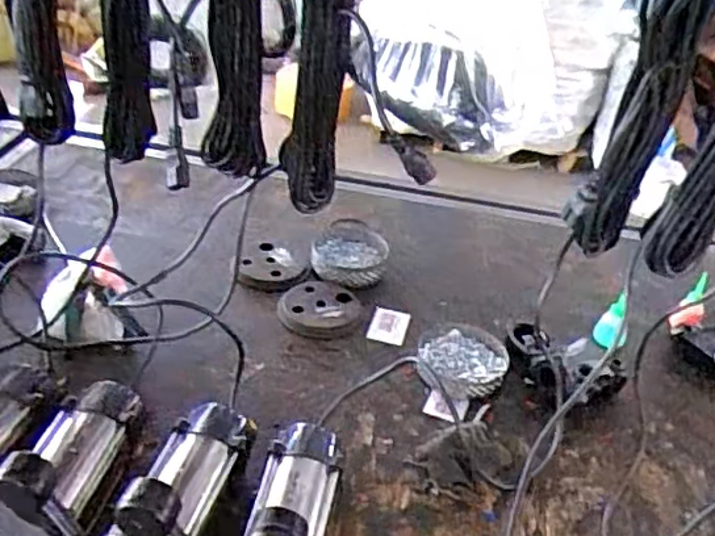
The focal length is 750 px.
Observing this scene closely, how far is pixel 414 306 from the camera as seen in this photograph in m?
1.259

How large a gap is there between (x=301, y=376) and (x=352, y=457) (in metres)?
0.165

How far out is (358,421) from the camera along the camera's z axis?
1.017m

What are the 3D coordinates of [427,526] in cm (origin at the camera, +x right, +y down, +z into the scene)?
(8.4, 30.7, 89.6)

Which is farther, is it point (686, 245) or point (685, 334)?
point (685, 334)

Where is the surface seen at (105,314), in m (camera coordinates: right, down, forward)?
(-0.358, 0.066, 1.072)

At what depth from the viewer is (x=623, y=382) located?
3.597 ft

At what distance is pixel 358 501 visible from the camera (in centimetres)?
91.4

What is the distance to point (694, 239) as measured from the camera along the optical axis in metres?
0.826

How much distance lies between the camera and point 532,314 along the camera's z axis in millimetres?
1199

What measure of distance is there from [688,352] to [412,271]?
46.3 cm

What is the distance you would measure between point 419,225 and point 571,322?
0.365 metres

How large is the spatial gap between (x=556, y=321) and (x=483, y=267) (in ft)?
0.632

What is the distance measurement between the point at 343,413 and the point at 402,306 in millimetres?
290

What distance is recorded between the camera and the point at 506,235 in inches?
56.46

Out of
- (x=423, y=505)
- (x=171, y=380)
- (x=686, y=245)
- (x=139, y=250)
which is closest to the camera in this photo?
(x=686, y=245)

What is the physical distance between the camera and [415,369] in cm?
110.1

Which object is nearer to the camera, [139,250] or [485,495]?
[485,495]

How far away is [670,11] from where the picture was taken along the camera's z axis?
2.320ft

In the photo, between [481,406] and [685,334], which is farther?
[685,334]

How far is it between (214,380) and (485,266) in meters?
0.558

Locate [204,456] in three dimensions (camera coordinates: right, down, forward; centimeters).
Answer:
(-16.7, 20.6, 82.4)

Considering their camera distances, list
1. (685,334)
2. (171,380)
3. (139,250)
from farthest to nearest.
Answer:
(139,250) > (685,334) > (171,380)
